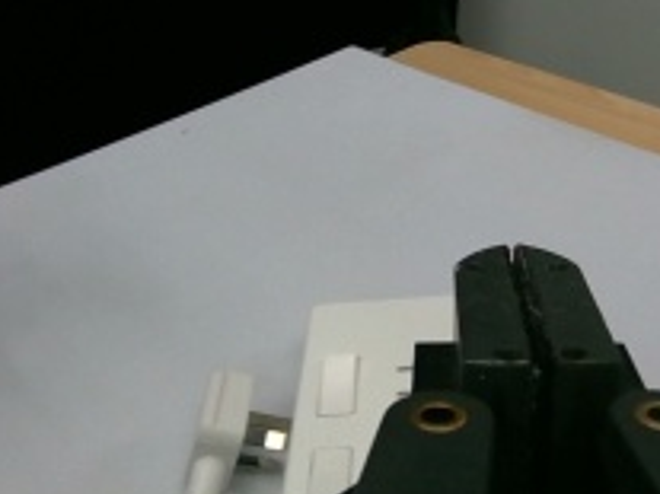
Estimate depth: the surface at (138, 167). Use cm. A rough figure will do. 48 cm
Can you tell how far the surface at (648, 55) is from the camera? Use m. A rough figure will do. 1.42 m
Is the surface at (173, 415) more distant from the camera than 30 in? Nope
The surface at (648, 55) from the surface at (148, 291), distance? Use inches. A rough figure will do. 54 in
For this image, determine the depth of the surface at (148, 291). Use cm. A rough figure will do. 37 cm
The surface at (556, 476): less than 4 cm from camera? Nope
